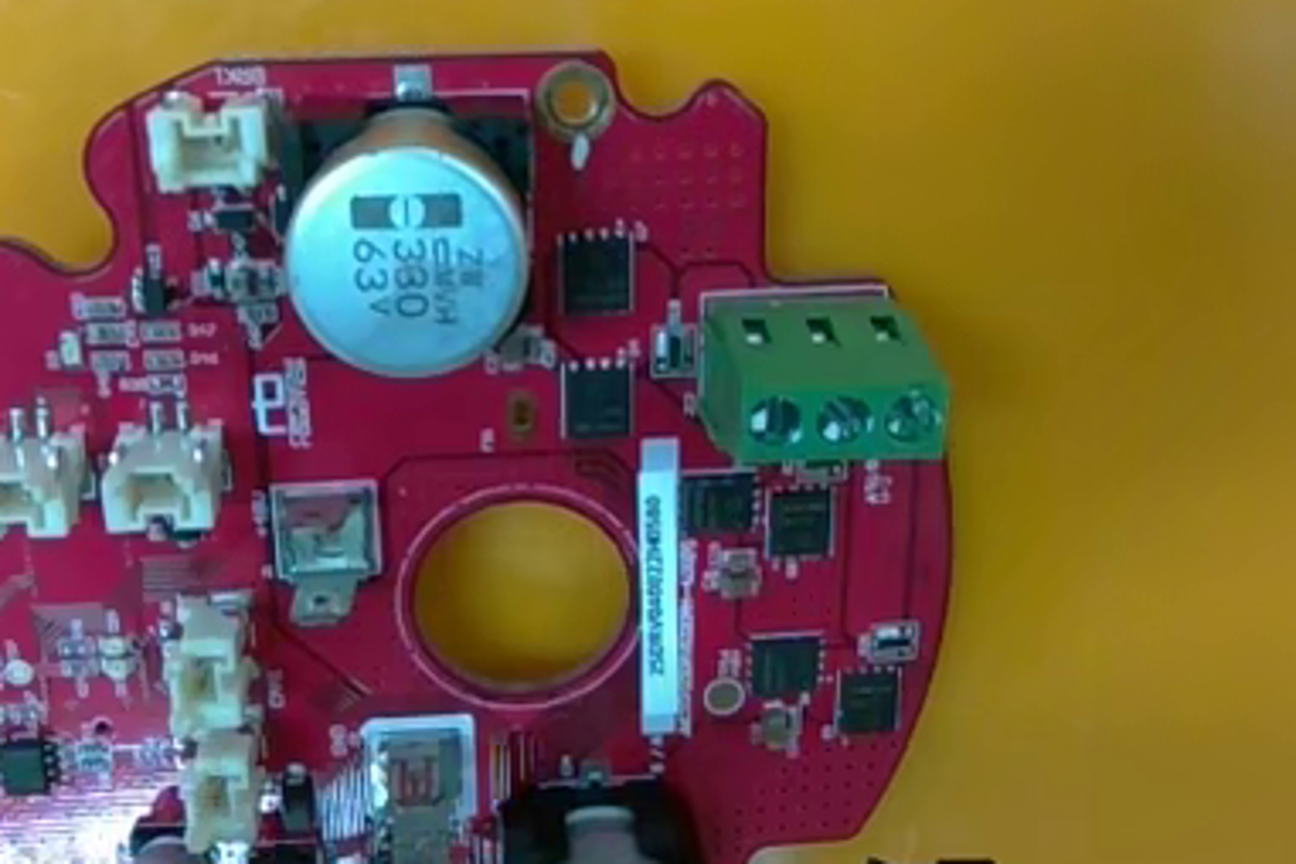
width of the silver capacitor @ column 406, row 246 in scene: 1.6 centimetres.
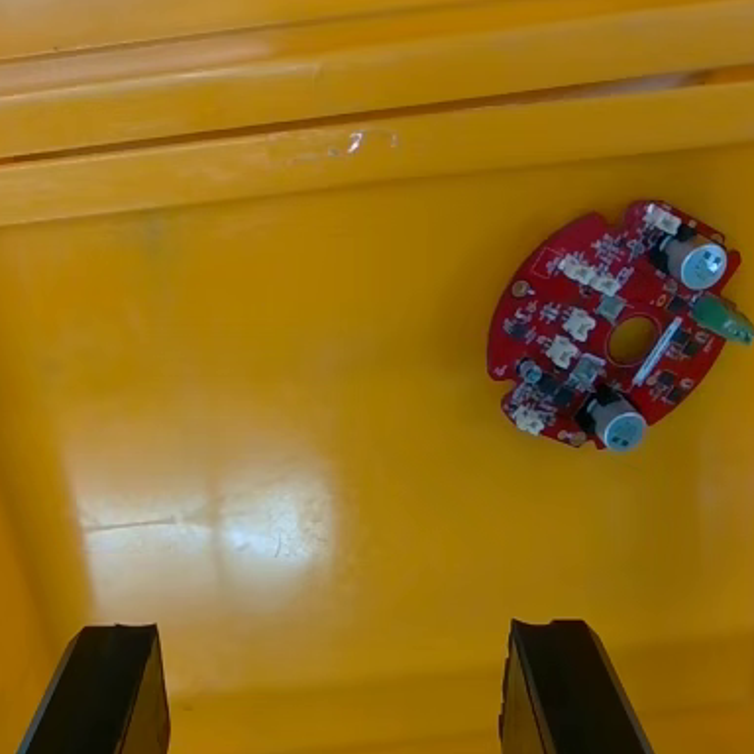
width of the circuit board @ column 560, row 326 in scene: 9.2 centimetres.
